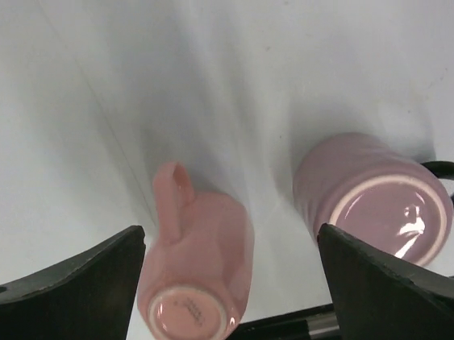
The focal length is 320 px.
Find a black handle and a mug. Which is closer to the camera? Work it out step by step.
Black handle: pixel (443, 169), depth ~ 24.1 cm
Mug: pixel (354, 184), depth ~ 18.2 cm
Compare the depths: 18.2 < 24.1
Answer: mug
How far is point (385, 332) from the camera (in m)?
0.084
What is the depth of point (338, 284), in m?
0.123
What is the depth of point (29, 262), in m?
0.310
